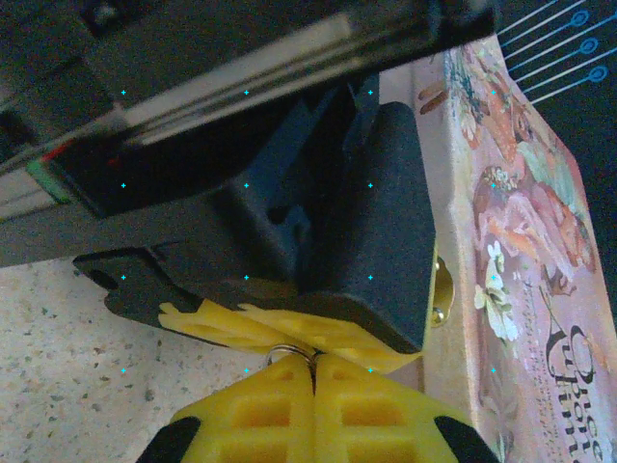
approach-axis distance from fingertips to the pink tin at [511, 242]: 65 mm.
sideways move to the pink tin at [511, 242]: Right by 79 mm.
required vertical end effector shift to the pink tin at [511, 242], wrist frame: Up by 3 mm.
